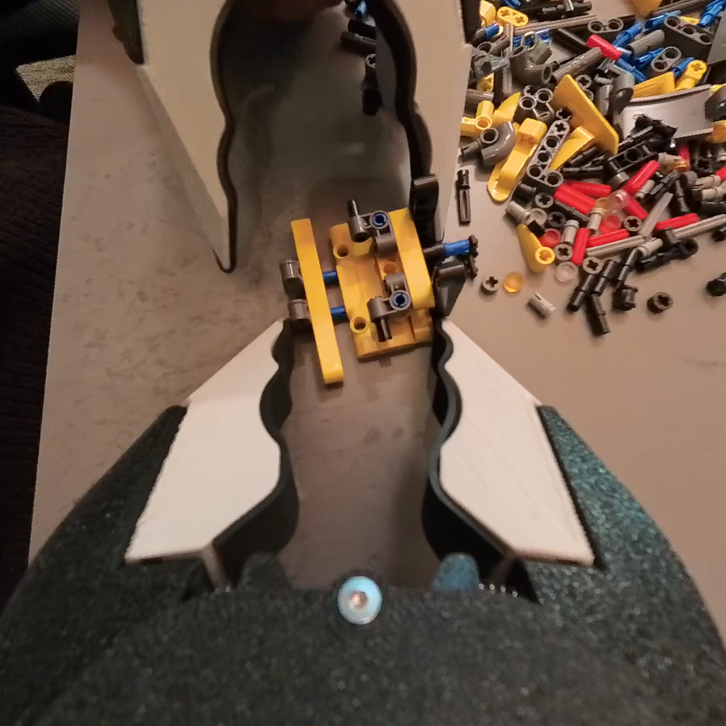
Question: What's the camera's distance to pixel 648,484? Reply in plain English.
Answer: I'd estimate 13.8 cm.

Question: the depth at pixel 290,181? Reply in plain English.
Answer: Its depth is about 17.3 cm.

Question: Report the point-to-point distance between pixel 366,569 and pixel 326,0. Reply in plain English.
Answer: Best guess: 22.6 cm.

Question: What's the camera depth reading for pixel 369,335? Reply in plain English.
Answer: 14.9 cm.

